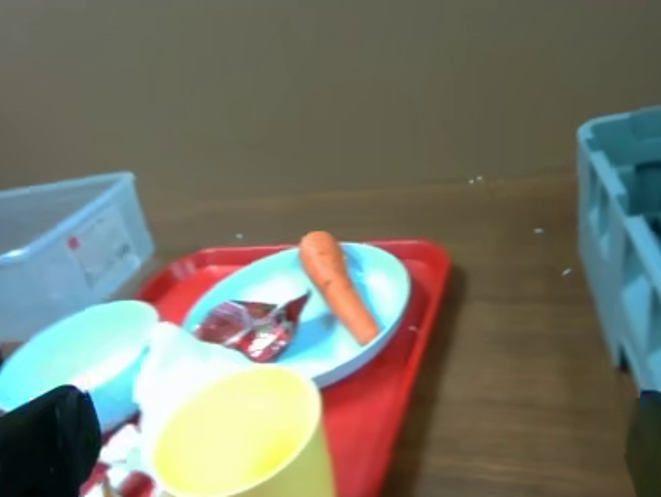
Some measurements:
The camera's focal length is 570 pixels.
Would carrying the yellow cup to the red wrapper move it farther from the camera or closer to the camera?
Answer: Farther
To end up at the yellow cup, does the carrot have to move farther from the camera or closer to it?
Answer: Closer
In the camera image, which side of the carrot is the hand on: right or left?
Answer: Right
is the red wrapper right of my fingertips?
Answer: No
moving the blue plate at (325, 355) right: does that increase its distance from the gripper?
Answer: No
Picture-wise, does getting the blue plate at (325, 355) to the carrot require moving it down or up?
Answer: Up
